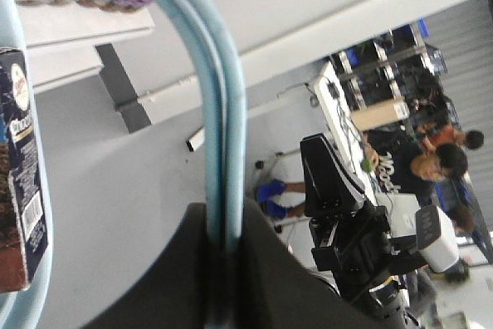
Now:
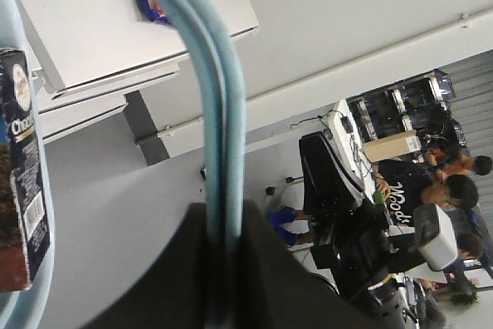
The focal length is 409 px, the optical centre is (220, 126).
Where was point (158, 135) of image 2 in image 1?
[139, 101]
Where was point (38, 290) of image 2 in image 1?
moved
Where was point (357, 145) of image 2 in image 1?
[344, 112]
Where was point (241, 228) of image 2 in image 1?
on the gripper
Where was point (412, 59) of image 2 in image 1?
[396, 9]
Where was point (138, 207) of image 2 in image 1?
[118, 174]
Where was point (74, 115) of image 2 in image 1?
[43, 72]
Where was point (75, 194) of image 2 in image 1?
[50, 157]
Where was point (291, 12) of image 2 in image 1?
out of view
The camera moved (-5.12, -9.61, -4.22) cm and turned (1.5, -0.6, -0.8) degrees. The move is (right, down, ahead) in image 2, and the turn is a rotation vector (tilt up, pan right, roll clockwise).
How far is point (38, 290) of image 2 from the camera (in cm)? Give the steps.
Same point in image 1: it moved, so can't triangulate
Estimated depth ≈ 23.8 cm
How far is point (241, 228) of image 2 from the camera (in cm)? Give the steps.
Same point in image 1: it moves with the camera, so can't triangulate
Estimated depth ≈ 10.6 cm
